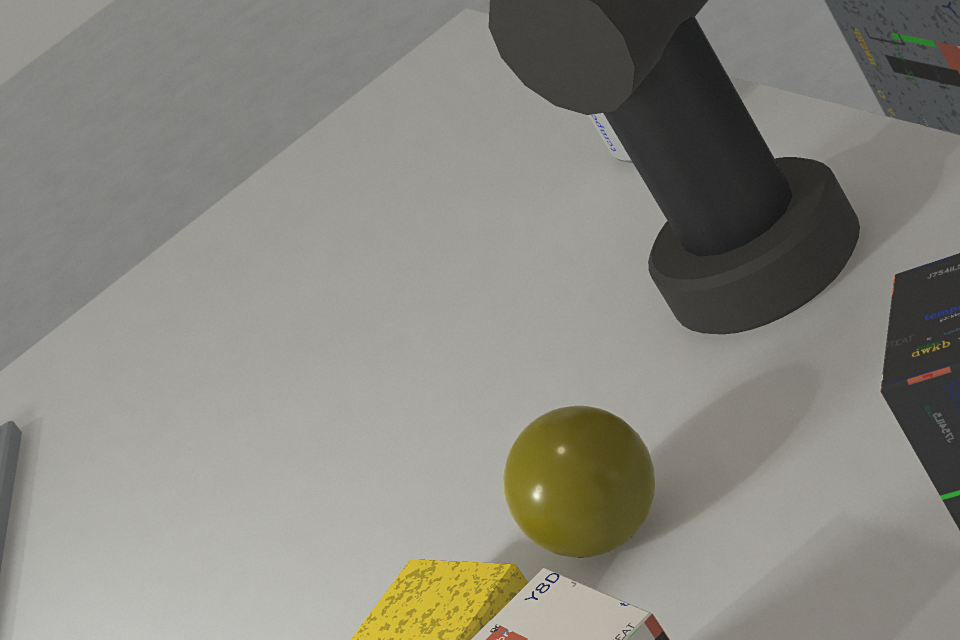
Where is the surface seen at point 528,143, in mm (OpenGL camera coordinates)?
(30, 109, -1403)

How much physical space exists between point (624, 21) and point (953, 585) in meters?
0.294

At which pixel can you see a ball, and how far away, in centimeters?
(579, 481), 96.8 centimeters

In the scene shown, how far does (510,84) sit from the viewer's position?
149.3 centimetres

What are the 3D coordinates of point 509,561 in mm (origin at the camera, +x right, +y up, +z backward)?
(14, -111, -1044)

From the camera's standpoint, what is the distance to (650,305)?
3.817 feet

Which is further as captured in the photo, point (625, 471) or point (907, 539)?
point (625, 471)

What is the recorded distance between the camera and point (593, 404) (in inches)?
43.91

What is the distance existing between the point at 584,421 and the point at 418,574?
107mm

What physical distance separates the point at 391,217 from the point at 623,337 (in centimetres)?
30.8

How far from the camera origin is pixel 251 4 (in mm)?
4790

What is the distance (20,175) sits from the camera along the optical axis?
4689 mm

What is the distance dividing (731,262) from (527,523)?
0.180 metres

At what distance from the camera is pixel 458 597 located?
0.985 metres

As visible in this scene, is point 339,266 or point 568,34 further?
point 339,266

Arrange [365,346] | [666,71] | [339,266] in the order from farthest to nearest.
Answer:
[339,266] → [365,346] → [666,71]

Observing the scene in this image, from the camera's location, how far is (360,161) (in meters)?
1.523

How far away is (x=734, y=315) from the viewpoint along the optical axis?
3.563ft
